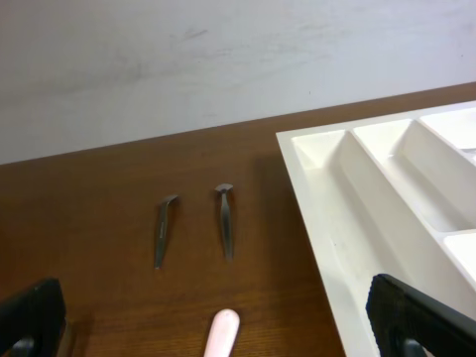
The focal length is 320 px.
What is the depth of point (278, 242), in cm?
33.4
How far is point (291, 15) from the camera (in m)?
0.523
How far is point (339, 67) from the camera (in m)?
0.565
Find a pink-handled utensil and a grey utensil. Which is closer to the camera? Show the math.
Pink-handled utensil: at (224, 327), depth ≈ 25.6 cm
Grey utensil: at (170, 198), depth ≈ 43.1 cm
Compare the depths: 25.6 < 43.1
Answer: pink-handled utensil
